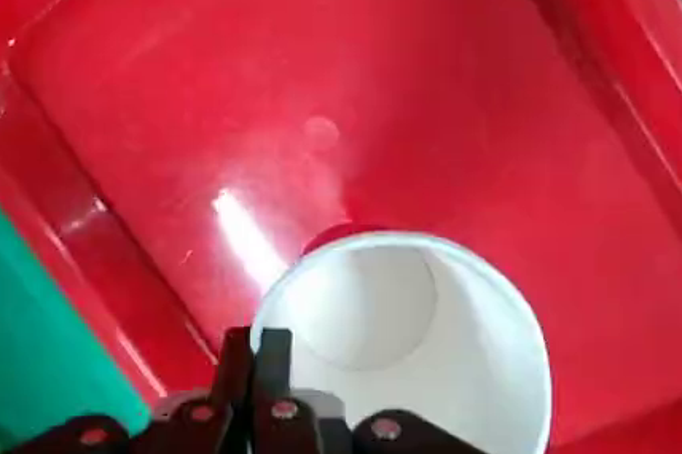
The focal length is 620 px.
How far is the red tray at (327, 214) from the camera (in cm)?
23.6
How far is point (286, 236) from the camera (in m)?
0.274
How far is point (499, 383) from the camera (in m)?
0.161
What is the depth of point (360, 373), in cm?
19.7
